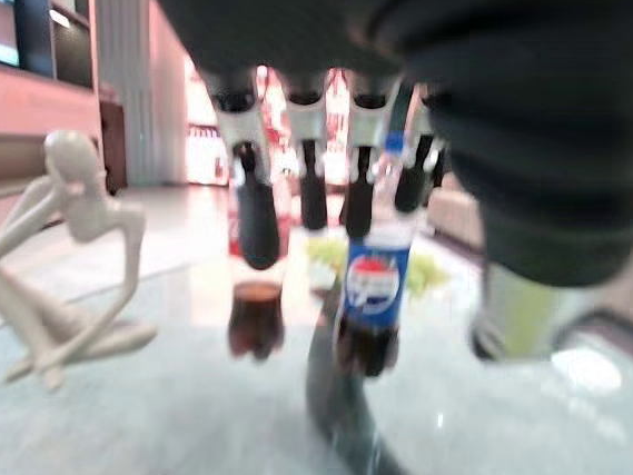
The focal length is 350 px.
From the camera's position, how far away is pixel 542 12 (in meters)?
0.041

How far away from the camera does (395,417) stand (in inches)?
10.46

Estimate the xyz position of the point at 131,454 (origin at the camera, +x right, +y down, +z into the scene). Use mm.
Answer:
(-119, 141, 223)

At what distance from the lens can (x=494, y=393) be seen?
0.304 meters

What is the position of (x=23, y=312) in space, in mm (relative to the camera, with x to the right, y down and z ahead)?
(-248, 64, 305)

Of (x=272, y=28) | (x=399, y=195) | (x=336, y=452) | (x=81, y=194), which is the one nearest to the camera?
(x=272, y=28)

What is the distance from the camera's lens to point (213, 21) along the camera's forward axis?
70 millimetres

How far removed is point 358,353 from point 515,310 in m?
0.258

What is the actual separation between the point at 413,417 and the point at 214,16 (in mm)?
288

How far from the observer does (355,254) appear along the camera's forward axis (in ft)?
0.992

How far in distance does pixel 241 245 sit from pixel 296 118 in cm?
5.3

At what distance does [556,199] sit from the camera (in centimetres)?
5.3

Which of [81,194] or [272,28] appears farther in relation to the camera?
[81,194]

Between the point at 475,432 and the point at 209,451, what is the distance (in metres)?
0.197

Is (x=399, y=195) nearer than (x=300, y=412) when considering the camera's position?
Yes

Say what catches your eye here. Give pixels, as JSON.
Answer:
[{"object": "white figurine", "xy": [66, 260]}]

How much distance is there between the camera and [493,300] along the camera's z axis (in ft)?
0.257

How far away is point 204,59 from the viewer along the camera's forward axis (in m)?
0.081
